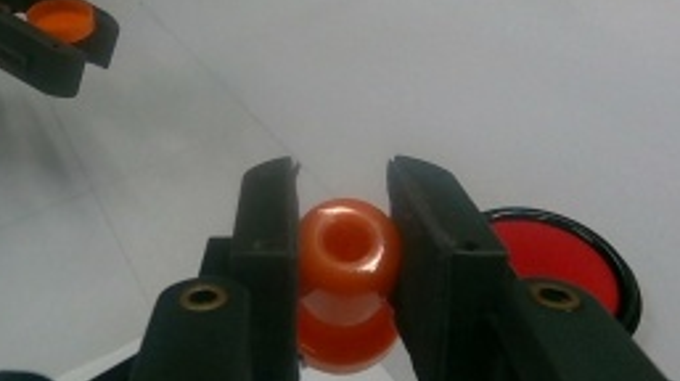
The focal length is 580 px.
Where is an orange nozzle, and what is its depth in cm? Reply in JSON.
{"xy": [62, 14], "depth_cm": 24.0}
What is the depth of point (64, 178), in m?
0.290
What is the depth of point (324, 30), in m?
0.382
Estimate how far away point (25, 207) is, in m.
0.276
